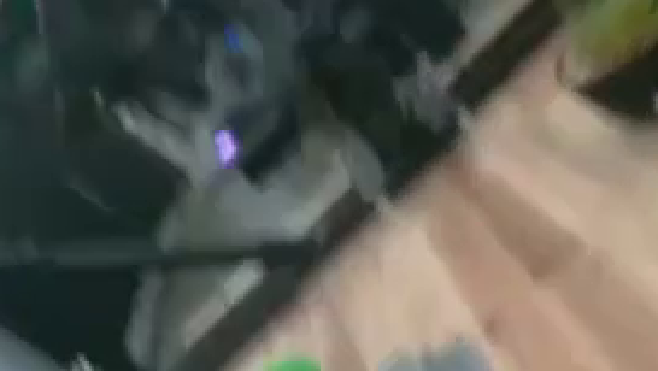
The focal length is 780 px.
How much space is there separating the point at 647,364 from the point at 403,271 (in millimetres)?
284

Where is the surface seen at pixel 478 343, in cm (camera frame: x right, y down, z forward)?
(9.2, 9.7, 46.9)

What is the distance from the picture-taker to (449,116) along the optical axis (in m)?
0.728

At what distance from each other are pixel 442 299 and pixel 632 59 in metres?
0.203

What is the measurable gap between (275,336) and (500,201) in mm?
272

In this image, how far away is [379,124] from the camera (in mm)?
747

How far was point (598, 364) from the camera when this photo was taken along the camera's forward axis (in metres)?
0.376

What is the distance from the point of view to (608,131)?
0.526 metres

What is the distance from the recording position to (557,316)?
1.404 ft

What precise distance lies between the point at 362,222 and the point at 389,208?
3.5 cm

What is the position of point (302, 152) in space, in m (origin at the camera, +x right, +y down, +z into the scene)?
(-0.035, -0.043, 1.119)

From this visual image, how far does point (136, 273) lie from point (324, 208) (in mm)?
190

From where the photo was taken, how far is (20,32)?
55.1 cm

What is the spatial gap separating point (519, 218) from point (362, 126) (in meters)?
0.246

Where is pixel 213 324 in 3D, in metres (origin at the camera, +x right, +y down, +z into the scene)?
(-0.123, 0.150, 0.839)

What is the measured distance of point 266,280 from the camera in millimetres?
794

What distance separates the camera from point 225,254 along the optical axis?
29.80 inches

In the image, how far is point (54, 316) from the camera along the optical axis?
2.444 ft
